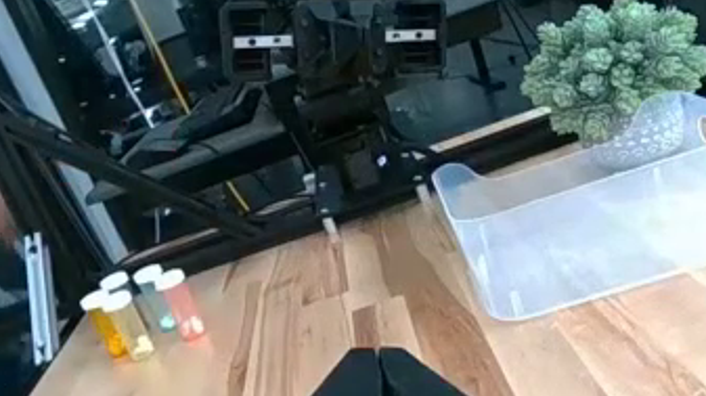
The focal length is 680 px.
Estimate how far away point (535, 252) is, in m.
0.420
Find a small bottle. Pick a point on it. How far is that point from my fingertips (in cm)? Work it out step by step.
Where the fingertips would meet: at (386, 371), depth ≈ 10.9 cm
Small bottle: at (172, 288), depth ≈ 61.4 cm
Forward = object depth - fingertip depth = 61.4 - 10.9 = 50.5 cm
Right of the fingertips ≈ -14.4 cm
Down from the fingertips ≈ 1.1 cm
Distance = √(forward² + right² + down²) = √(50.5² + (-14.4)² + 1.1²) = 52.5 cm
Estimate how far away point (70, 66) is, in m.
3.671
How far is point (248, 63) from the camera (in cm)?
56.7
